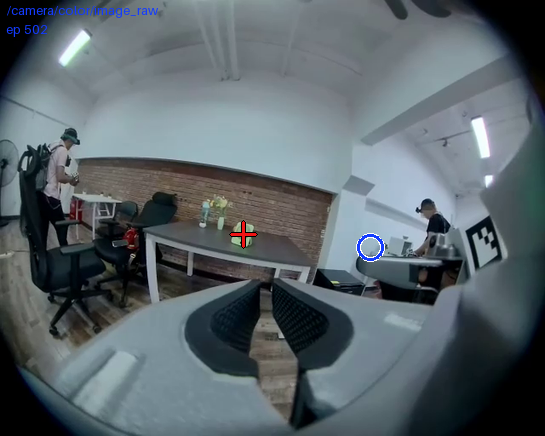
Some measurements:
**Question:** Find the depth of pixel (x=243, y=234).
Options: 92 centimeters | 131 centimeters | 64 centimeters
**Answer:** 92 centimeters

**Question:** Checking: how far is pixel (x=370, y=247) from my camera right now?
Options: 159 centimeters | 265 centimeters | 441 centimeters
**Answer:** 159 centimeters

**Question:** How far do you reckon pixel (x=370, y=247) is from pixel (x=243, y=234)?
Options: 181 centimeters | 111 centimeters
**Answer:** 181 centimeters

